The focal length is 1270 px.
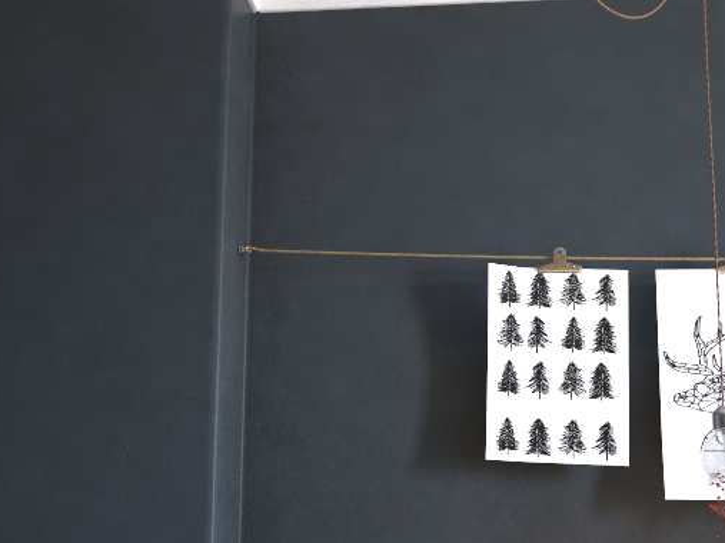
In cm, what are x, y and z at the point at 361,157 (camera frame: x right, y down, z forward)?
(0, -34, 387)

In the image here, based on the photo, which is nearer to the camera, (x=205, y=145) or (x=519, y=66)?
(x=205, y=145)

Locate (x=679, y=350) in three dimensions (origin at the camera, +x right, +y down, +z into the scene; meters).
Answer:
(0.88, 0.22, 3.52)

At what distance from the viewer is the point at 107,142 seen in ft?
12.0

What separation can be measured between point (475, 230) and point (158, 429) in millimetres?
1098

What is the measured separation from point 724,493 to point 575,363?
0.53 meters

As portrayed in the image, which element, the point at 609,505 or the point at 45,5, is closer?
the point at 609,505

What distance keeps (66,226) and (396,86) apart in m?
1.08

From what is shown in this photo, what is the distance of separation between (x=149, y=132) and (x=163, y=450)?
0.92 m

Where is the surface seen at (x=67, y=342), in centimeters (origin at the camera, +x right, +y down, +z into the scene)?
(-82, 20, 353)

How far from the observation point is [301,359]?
12.3ft

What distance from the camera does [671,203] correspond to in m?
3.71

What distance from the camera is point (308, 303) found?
12.4 ft

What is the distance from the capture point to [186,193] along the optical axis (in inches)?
141

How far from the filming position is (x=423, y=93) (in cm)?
389

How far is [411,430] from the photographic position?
3652 millimetres

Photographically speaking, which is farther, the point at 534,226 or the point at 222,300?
the point at 534,226

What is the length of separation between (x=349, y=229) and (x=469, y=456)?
2.53 feet

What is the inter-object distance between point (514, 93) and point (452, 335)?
0.76 meters

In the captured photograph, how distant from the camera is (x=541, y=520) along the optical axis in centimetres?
355

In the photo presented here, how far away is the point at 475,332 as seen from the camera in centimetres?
370
